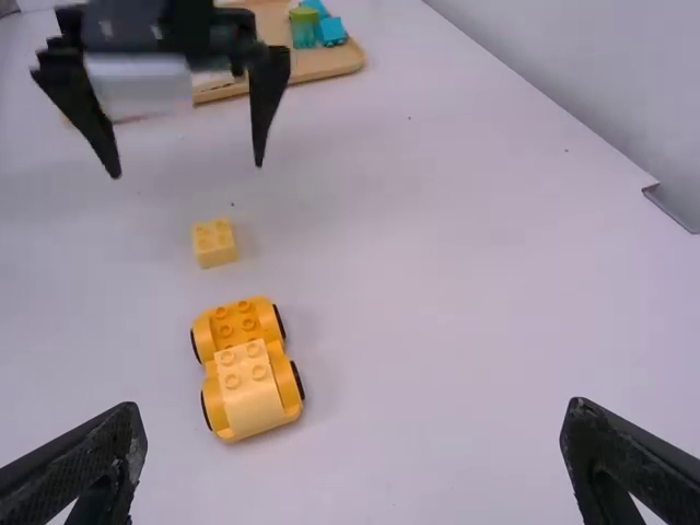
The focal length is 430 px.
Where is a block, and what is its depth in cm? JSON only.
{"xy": [212, 237], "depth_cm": 35.1}
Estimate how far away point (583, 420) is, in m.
0.086
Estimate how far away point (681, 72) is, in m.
0.402
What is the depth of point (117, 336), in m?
0.317
